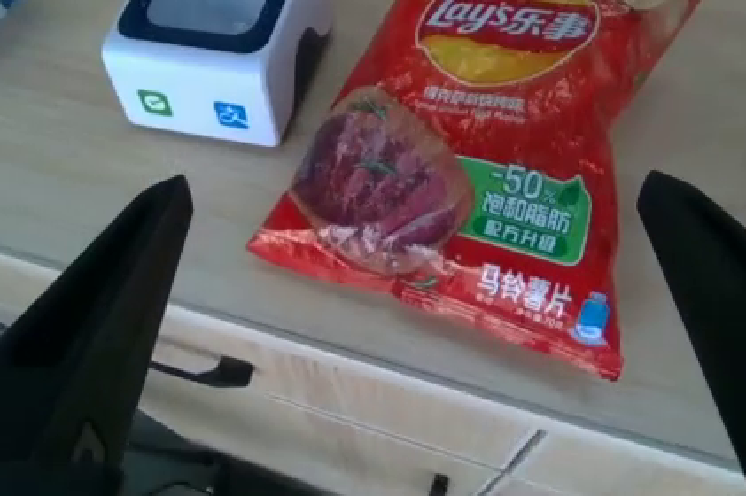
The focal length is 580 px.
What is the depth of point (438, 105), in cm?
26.0
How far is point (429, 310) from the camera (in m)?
0.25
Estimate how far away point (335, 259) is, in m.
0.26
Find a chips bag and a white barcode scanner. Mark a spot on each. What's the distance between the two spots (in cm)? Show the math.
Chips bag: at (443, 208), depth: about 24.0 cm
White barcode scanner: at (215, 39), depth: about 28.7 cm
Difference across the image: about 13.8 cm
Depth difference = 28.7 - 24.0 = 4.7 cm
Distance = sqrt(difference across the image^2 + depth difference^2) = sqrt(13.8^2 + 4.7^2) = 14.6 cm
